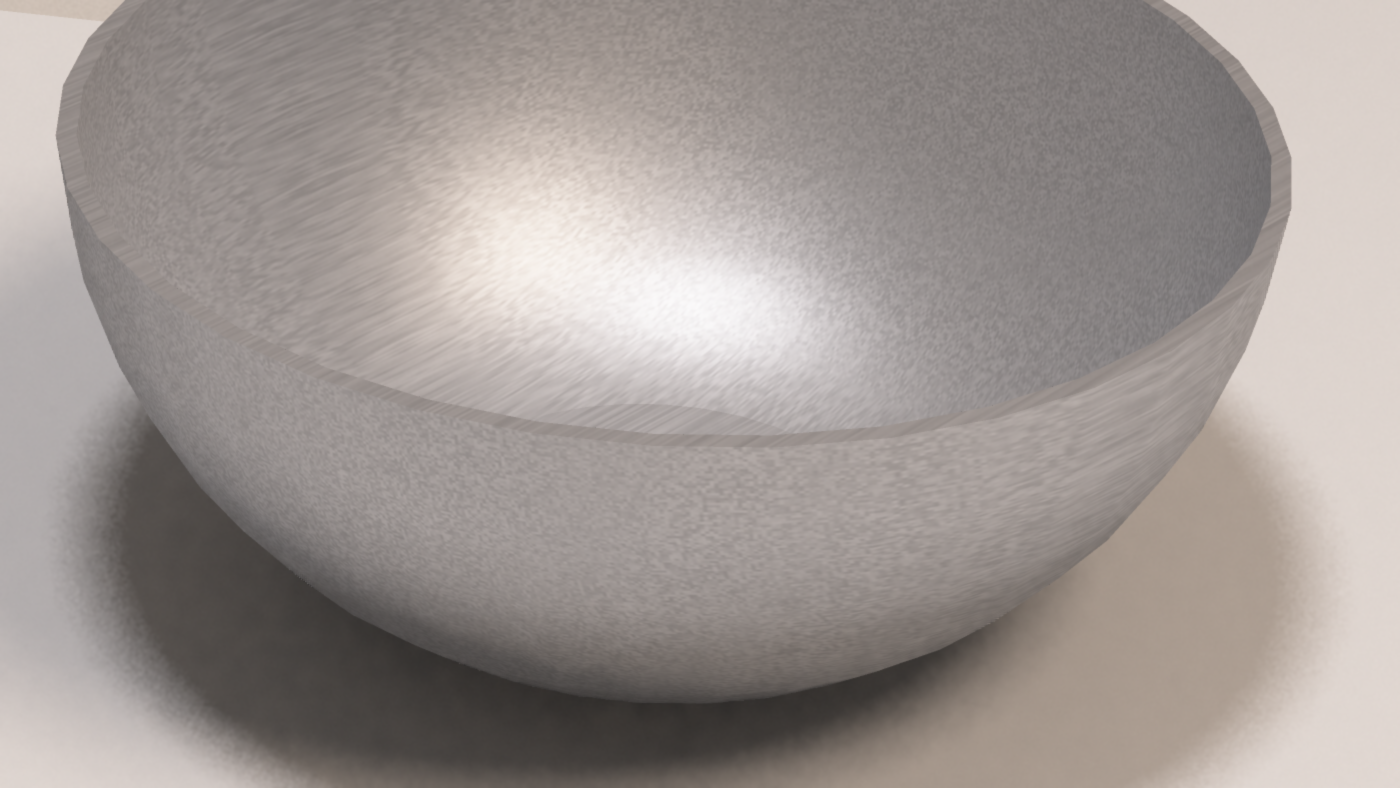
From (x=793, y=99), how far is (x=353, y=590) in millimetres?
154

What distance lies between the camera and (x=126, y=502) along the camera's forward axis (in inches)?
27.10

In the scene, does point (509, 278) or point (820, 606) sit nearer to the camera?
point (820, 606)

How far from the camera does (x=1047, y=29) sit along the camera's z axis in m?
0.707

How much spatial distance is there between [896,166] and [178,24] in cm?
12.3

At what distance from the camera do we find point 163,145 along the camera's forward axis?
67.9 centimetres

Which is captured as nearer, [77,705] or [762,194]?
[77,705]

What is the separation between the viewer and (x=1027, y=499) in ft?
1.945

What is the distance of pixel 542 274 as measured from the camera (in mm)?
725

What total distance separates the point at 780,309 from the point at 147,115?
0.374 feet

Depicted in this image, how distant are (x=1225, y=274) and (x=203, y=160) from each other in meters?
0.161

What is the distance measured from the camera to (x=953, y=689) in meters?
0.656

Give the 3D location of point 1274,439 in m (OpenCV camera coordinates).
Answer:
(0.095, 0.008, 0.722)

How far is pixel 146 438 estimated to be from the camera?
27.75 inches

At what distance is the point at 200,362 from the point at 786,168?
0.530ft

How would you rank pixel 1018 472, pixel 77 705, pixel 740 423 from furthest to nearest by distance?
pixel 740 423, pixel 77 705, pixel 1018 472

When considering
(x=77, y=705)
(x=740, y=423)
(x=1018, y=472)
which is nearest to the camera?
(x=1018, y=472)

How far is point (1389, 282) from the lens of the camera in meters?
0.770

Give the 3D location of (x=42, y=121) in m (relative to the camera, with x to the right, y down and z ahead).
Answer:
(-0.120, -0.050, 0.795)

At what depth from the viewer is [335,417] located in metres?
0.581

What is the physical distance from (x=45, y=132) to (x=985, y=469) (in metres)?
0.267

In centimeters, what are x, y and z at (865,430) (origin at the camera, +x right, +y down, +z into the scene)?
(2.2, 0.5, 57.4)

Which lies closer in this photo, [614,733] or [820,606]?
[820,606]
